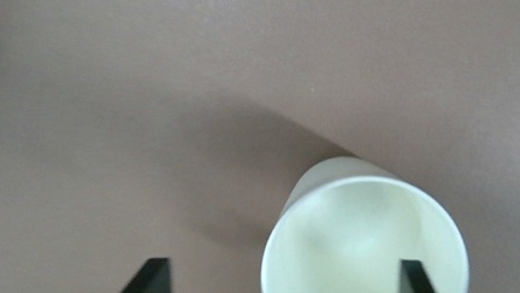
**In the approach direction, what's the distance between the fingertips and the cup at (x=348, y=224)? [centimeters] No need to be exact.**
8

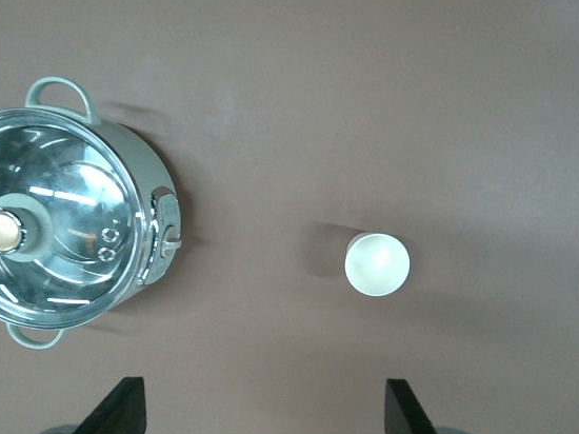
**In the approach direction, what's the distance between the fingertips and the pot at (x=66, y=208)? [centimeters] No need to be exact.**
35

